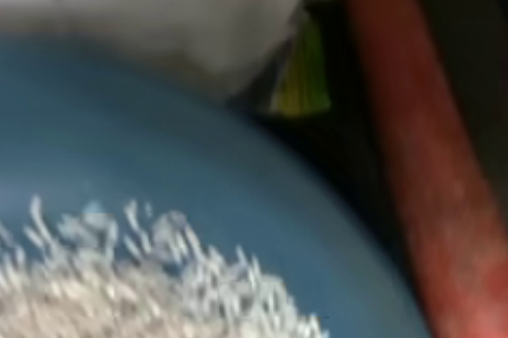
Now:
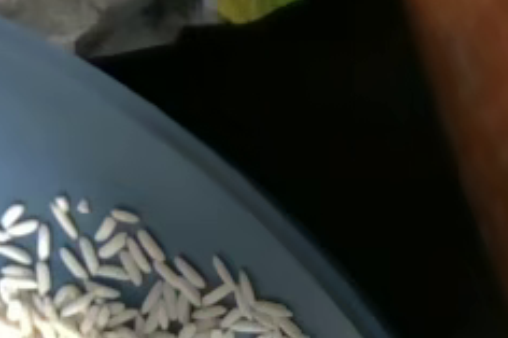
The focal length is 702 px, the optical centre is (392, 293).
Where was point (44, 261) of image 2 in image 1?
[110, 242]
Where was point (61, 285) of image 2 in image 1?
[121, 259]
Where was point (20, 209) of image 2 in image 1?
[97, 206]
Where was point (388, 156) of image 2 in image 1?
[344, 194]
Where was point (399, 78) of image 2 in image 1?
[354, 152]
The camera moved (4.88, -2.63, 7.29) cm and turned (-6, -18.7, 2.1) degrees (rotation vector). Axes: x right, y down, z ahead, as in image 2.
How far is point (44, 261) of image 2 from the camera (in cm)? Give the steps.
In image 1: (110, 242)
Lens distortion: small
Corrected for the turn = (110, 242) rotated by (6, 18.7, -2.1) degrees = (348, 179)
Parallax in x = 348 - 44 = 304 px
Pixels from centre = 348 - 392 = -44 px
Depth = (focal length × move right - pixels from centre × move ahead) / parallax = (702 × 4.88 - (-44) × 7.29) / 304 = (3425.76 - (-320.76)) / 304 = 3746.52 / 304 = 12.3 cm
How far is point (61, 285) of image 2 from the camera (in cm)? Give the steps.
In image 1: (121, 259)
Lens distortion: small
Corrected for the turn = (121, 259) rotated by (6, 18.7, -2.1) degrees = (359, 194)
Parallax in x = 359 - 61 = 298 px
Pixels from centre = 359 - 392 = -33 px
Depth = (focal length × move right - pixels from centre × move ahead) / parallax = (702 × 4.88 - (-33) × 7.29) / 298 = (3425.76 - (-240.57)) / 298 = 3666.33 / 298 = 12.3 cm
